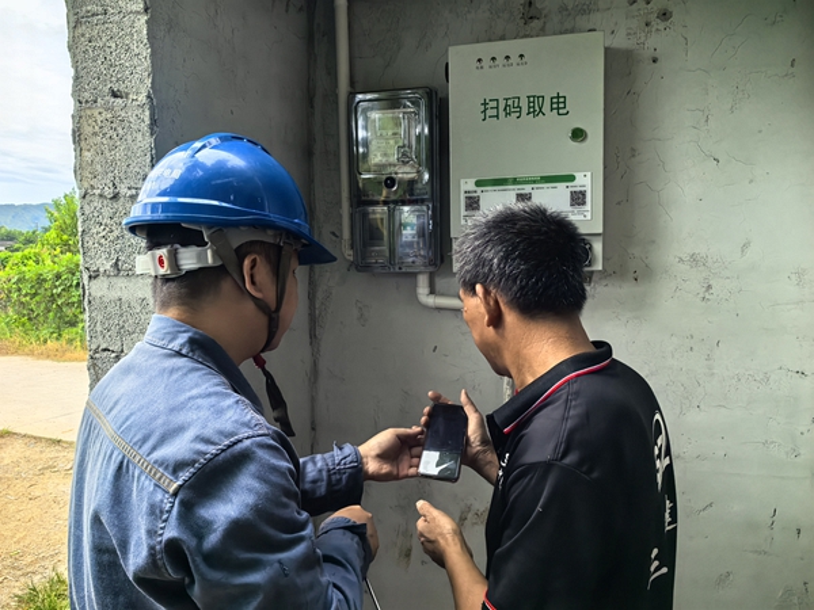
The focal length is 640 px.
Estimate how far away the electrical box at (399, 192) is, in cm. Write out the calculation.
Edges: (394, 90), (396, 273)
Actual size: about 42.9 cm
Apparent size = sqrt((396 - 394)^2 + (273 - 90)^2) = 183 px
Depth = focal length * actual size / apparent size = 640 * 42.9 / 183 = 150.0 cm
